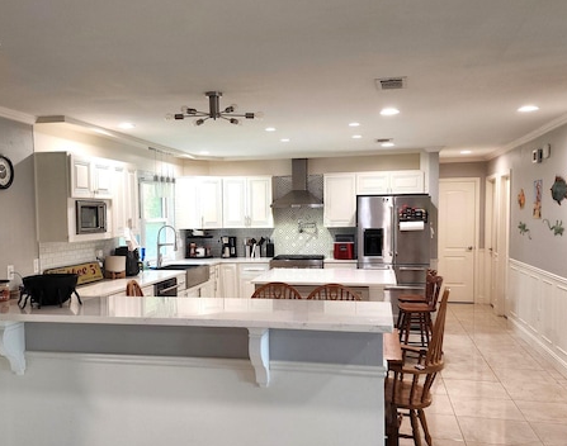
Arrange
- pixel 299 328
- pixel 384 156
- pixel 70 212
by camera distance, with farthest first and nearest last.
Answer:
pixel 384 156
pixel 70 212
pixel 299 328

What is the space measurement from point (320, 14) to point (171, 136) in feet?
12.6

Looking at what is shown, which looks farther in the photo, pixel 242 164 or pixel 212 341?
pixel 242 164

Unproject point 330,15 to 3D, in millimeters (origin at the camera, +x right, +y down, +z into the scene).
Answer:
(206, -935, 2567)

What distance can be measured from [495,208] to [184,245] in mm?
4942

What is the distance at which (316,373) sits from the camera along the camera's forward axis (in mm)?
2384

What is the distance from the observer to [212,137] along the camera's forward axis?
6310 mm

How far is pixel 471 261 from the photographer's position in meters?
9.74

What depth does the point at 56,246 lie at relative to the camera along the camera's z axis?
5.02m

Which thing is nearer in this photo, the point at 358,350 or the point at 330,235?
the point at 358,350

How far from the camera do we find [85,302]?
2669mm

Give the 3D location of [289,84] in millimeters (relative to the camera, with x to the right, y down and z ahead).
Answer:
(36, -943, 3818)

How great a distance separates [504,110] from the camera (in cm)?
511

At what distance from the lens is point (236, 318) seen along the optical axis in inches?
88.7

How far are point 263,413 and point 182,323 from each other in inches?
22.8

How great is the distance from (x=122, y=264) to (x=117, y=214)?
0.55 m

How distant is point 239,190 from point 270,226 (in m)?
0.71

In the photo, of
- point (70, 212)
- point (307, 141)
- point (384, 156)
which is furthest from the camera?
point (384, 156)

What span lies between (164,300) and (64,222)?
235cm

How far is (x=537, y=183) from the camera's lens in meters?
6.49

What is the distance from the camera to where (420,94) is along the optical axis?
4292mm

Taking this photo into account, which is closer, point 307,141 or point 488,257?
point 307,141

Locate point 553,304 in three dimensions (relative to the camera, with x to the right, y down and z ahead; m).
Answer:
(2.76, 0.85, 5.85)
